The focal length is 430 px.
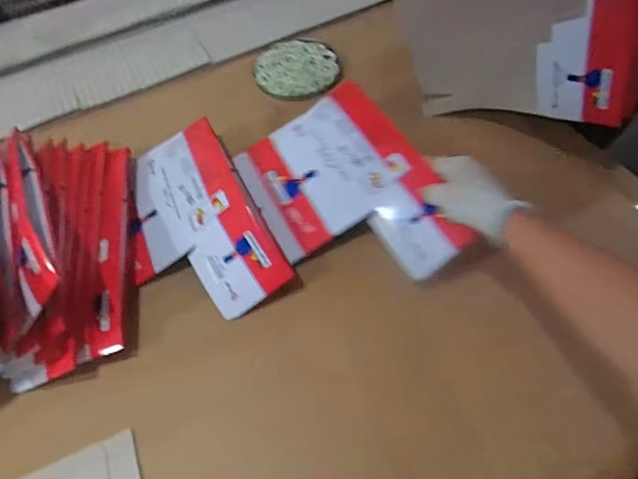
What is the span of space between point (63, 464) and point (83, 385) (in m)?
0.087

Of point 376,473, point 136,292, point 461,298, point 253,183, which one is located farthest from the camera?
point 253,183

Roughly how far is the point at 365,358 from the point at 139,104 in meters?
0.620

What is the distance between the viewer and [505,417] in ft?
1.578

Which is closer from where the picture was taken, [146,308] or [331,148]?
[146,308]

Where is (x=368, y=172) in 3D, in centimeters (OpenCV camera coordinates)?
(6.9, -9.4, 61.0)

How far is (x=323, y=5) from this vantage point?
907mm

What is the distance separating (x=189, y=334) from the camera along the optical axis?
1.829 ft

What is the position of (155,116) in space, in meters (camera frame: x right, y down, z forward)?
(-0.297, -0.223, 0.786)

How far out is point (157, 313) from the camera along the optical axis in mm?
577

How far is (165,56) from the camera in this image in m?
0.871

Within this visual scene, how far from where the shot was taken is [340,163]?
2.064 ft

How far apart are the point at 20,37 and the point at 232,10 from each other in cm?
43.9

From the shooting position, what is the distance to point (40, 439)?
0.509m

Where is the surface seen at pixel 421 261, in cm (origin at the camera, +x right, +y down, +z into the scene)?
(13.0, 2.8, 55.1)

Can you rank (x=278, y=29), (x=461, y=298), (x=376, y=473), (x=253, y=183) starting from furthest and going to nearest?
1. (x=278, y=29)
2. (x=253, y=183)
3. (x=461, y=298)
4. (x=376, y=473)

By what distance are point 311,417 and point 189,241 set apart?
0.282 m

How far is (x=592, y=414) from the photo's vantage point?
1.480 feet

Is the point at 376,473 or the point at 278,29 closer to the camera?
the point at 376,473

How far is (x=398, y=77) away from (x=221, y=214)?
1.390 feet

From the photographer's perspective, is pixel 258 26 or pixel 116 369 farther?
pixel 258 26

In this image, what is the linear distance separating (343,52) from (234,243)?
1.605 feet

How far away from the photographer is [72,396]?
527 millimetres
